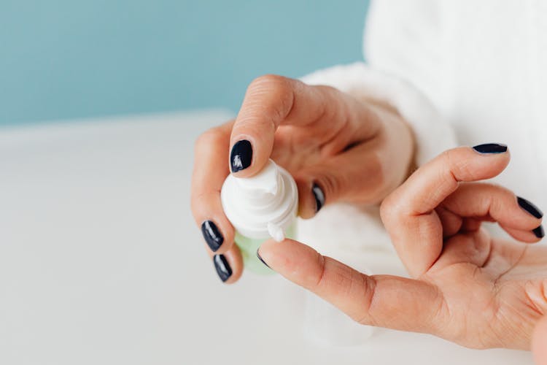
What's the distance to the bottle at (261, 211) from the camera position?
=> 41.6 centimeters
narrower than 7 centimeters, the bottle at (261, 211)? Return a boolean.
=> true
